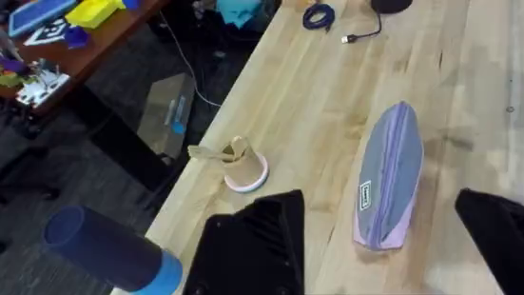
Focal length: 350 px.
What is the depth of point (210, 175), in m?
0.64
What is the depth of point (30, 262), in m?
1.81
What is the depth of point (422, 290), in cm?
44.5
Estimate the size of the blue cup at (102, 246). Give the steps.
Actual size ≈ 19.9 cm
Edge pixels: (50, 219), (177, 286)
Size in pixels = √((177 − 50)² + (286 − 219)²) = 144 px
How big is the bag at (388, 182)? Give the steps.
Actual size ≈ 21.4 cm
Edge pixels: (373, 249), (406, 103)
Size in pixels = √((406 − 373)² + (249 − 103)²) = 150 px
